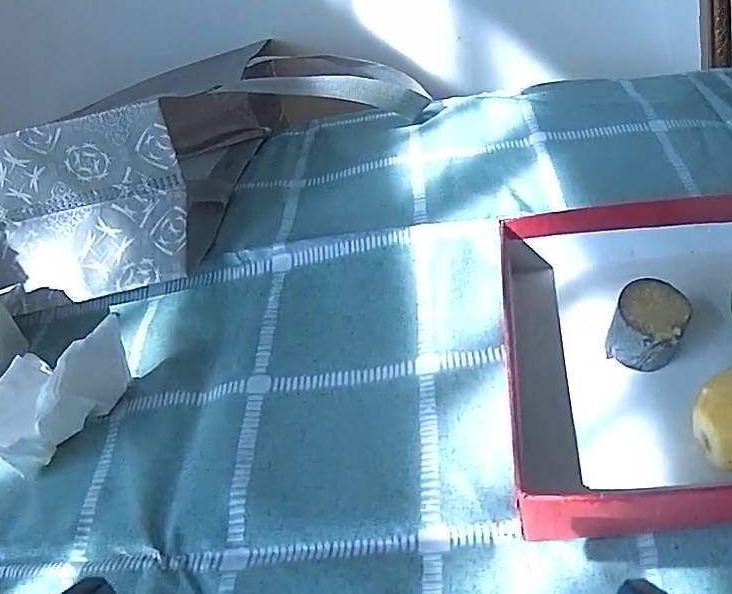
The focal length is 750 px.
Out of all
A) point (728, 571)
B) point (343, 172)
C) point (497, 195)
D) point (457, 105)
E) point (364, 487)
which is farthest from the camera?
point (457, 105)

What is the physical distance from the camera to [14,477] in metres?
0.389

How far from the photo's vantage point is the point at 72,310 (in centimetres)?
50.0

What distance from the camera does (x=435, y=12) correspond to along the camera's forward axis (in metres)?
0.717

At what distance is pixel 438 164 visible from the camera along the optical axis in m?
0.524

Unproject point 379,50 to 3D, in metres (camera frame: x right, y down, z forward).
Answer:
(0.014, -0.258, 0.749)

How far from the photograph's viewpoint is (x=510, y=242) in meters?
0.410

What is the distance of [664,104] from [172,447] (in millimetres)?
430

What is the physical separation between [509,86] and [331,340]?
0.468 metres

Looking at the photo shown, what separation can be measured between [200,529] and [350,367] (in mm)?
117

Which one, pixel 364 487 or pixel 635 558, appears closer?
pixel 635 558

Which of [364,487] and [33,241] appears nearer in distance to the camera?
[364,487]

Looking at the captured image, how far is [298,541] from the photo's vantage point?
12.43 inches

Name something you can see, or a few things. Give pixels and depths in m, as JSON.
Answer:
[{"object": "tablecloth", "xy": [311, 469], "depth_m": 0.343}]

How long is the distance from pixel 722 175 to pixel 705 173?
0.039 feet

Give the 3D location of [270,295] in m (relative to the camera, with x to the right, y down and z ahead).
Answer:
(-0.058, -0.001, 0.453)

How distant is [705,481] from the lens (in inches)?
11.34

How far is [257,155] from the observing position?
60.6cm
